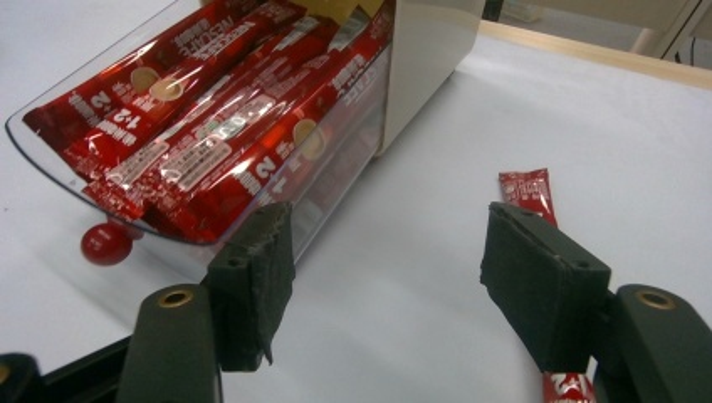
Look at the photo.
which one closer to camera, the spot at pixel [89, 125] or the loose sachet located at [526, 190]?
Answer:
the spot at pixel [89, 125]
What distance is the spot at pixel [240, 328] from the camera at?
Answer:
around 7.0 cm
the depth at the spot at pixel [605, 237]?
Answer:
around 19.3 cm
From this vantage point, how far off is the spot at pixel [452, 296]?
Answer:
around 16.8 cm
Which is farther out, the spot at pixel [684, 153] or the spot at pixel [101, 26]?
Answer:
the spot at pixel [101, 26]
